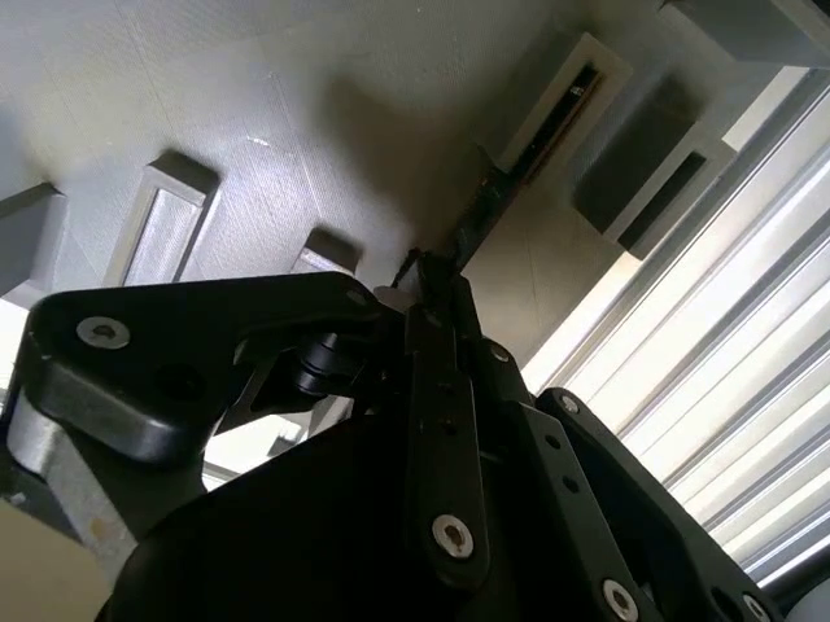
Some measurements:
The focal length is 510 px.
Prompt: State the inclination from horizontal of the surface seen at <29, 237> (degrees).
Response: 86°.

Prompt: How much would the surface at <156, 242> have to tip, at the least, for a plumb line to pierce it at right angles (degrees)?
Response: 10°.

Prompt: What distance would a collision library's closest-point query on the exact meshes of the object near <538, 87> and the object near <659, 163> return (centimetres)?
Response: 1.9 cm.

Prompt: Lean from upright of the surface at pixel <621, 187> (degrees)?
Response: 3°.

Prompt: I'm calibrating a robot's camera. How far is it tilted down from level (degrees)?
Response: 61°.

